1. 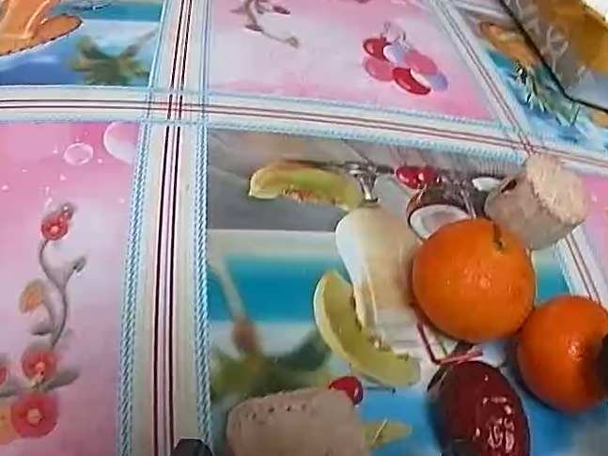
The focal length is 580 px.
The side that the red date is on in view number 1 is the right.
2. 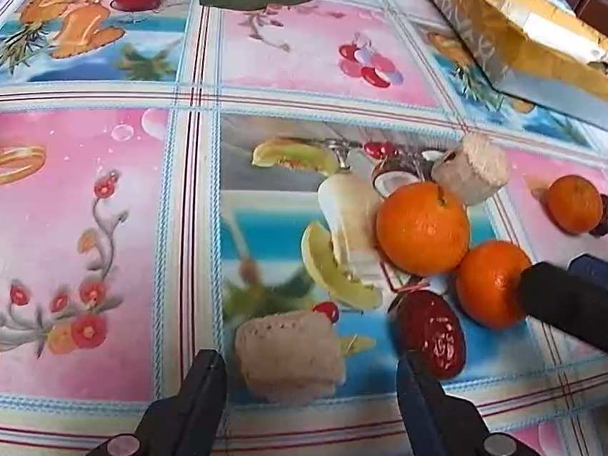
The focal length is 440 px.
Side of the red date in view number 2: right.
